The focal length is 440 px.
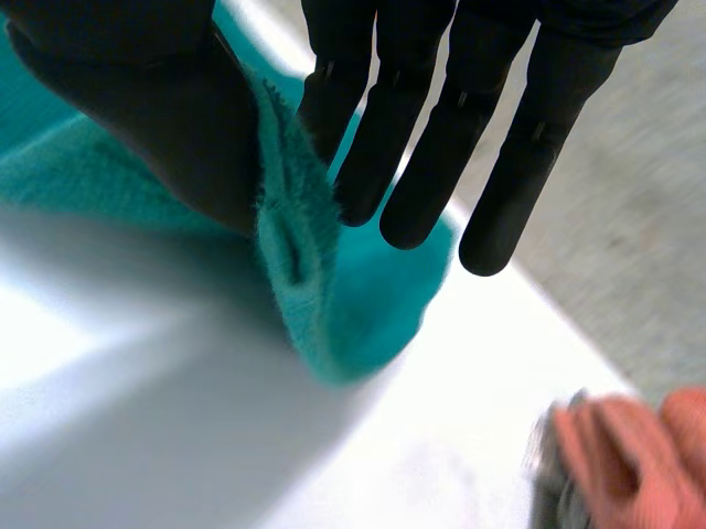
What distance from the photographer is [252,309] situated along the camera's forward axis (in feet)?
0.728

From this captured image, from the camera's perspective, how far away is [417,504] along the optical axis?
203 millimetres

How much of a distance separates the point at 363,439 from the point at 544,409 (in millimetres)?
194

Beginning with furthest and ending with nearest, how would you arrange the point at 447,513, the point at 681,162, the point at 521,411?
1. the point at 681,162
2. the point at 521,411
3. the point at 447,513

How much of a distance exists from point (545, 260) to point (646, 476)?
1.344 ft

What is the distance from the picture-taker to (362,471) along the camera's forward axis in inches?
7.80

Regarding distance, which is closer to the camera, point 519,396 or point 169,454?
point 169,454

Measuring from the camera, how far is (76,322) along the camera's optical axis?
167 mm

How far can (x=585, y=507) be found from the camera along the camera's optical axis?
0.713 feet

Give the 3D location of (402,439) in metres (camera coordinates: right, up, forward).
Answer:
(0.027, -0.093, 0.225)

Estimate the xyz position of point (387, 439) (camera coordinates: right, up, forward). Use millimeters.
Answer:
(20, -90, 220)

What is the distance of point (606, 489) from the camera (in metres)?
0.201

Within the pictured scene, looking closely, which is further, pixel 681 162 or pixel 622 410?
pixel 681 162

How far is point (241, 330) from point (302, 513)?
0.085 metres

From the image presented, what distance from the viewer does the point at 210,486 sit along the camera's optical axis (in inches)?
6.22

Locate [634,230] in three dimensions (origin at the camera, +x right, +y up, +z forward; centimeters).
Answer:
(33.5, 3.5, 50.5)

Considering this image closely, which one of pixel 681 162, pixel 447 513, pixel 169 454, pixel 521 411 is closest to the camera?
pixel 169 454

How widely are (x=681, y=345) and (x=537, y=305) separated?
0.561 feet

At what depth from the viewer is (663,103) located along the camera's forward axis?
0.467 m

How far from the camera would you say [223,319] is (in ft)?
0.683

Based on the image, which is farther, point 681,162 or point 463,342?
point 681,162

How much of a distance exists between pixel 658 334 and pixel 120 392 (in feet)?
1.887

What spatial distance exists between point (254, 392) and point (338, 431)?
1.76 inches
